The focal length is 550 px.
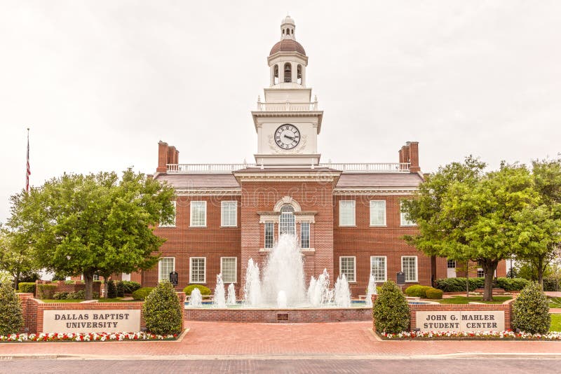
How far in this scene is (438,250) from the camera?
108 ft

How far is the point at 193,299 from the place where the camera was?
28516 millimetres

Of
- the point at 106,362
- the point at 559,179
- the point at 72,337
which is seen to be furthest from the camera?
the point at 559,179

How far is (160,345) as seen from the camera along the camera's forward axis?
17750mm

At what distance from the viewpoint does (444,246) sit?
31.5 m

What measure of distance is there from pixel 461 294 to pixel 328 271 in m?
12.1

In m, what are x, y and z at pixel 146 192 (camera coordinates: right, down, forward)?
(-8.23, 0.37, 34.06)

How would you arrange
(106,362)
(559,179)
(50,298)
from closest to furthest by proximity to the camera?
(106,362) → (559,179) → (50,298)

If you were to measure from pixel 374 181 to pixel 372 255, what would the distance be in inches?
237

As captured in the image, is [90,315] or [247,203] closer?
[90,315]

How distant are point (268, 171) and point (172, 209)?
6.75 metres

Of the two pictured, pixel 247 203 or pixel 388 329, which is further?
pixel 247 203

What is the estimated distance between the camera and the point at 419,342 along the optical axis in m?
18.6

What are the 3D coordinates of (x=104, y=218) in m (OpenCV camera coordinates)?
(-10.14, 1.83, 31.77)

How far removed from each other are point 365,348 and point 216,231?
25.1m

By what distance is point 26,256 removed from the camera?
133ft

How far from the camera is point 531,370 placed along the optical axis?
47.8 feet

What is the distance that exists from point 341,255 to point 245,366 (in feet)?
88.5

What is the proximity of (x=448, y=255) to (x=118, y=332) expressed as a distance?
2002 centimetres

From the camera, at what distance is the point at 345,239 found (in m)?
41.3

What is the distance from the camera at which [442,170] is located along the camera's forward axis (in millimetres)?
34000

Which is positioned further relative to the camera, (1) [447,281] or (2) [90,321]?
(1) [447,281]

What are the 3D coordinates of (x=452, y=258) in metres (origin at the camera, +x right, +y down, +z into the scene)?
(9.82, 4.06, 31.53)
